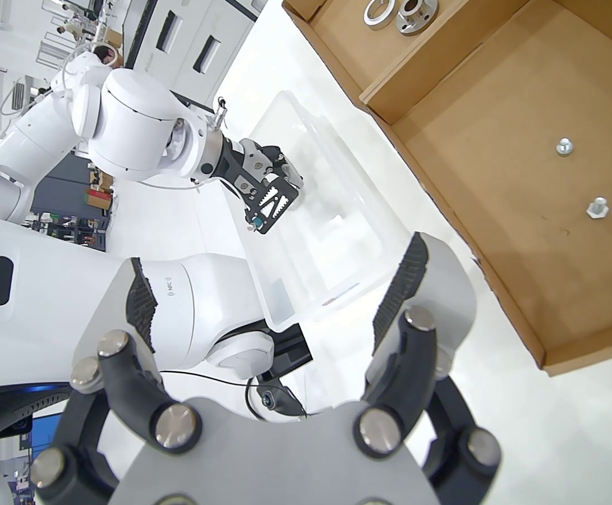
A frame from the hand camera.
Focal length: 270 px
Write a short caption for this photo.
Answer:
Robot arms at a white sorting table
Say the depth of the box at pixel (378, 106). In cm, please.
Answer:
32.8 cm.
From this vantage point, how far off is the point at (382, 217)? In cm, please.
Answer:
37.1 cm.
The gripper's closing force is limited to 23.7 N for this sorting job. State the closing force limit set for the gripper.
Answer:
23.7 N
Can you tell how far the point at (554, 356) is from the camera? In cm, please.
Answer:
22.0 cm.
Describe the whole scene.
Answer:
A gripper's two dark-padded fingers reach in from the bottom of the view over a white work surface. A white robot arm with a black gripper reaches toward a clear plastic bin, and a divided cardboard tray on the right holds a few metal parts. Cabinets and assorted equipment are visible in the background.
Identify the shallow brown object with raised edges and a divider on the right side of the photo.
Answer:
It is an open cardboard box or tray with compartments.
